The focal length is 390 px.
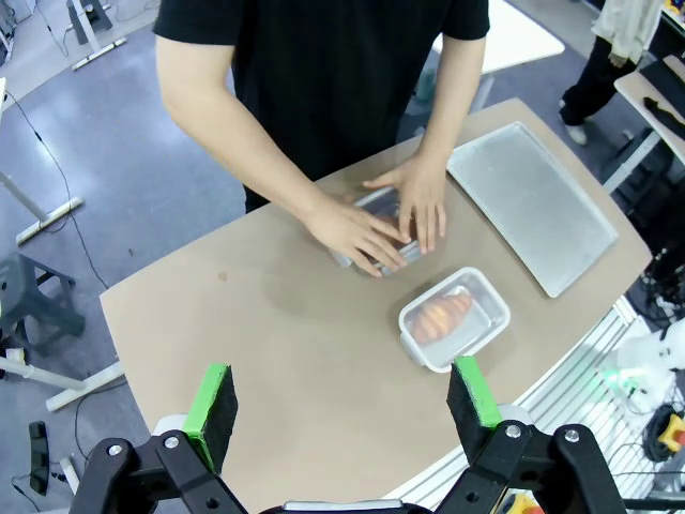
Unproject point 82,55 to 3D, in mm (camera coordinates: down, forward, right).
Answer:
(-1734, 2389, -2166)

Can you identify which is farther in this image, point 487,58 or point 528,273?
point 487,58

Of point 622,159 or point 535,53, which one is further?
point 622,159

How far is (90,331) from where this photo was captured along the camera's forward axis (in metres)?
1.542

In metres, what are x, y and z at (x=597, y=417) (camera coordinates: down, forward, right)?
(0.380, 0.758, 0.630)

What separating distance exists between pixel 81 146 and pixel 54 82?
103.1 cm

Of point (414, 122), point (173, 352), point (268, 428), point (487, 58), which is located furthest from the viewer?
point (414, 122)

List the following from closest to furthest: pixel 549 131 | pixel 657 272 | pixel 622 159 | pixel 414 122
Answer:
pixel 549 131
pixel 414 122
pixel 657 272
pixel 622 159

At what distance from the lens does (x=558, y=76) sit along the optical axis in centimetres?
245.3

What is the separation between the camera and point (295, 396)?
2.097ft

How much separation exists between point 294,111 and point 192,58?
25.2 cm

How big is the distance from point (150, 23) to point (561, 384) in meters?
3.599

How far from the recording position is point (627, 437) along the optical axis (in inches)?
28.78

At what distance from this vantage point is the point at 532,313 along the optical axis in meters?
0.722

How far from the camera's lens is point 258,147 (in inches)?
21.61

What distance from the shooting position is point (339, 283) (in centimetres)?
73.0

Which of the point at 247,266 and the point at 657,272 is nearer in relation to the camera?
the point at 247,266

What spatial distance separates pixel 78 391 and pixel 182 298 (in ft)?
3.981

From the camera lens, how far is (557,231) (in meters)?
0.804

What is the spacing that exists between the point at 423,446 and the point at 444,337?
201mm

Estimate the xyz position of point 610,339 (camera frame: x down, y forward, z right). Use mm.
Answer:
(204, 844, 711)

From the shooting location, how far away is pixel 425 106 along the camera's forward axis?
158.2cm

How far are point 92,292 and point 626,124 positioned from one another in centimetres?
371.0
